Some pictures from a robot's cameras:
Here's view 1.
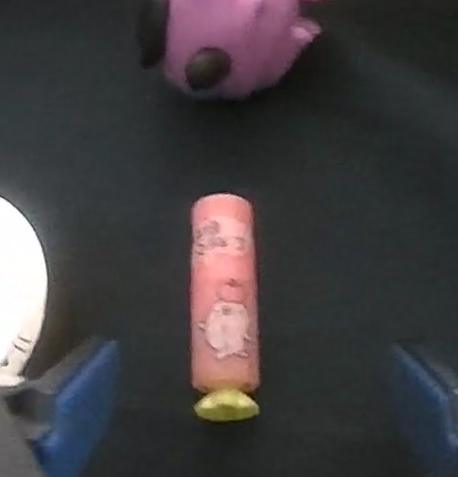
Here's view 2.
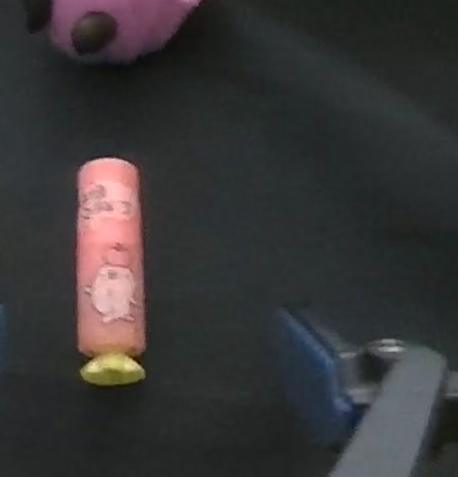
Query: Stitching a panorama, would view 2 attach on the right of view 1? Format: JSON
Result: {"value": "yes"}
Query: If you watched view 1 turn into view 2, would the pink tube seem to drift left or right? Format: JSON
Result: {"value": "left"}
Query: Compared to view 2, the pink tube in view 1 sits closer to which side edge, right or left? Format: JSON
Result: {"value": "right"}
